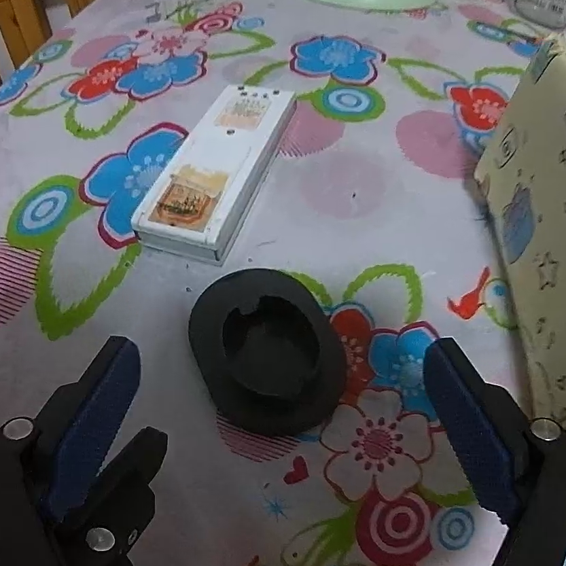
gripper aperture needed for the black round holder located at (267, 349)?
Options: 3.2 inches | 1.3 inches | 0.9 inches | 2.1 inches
2.1 inches
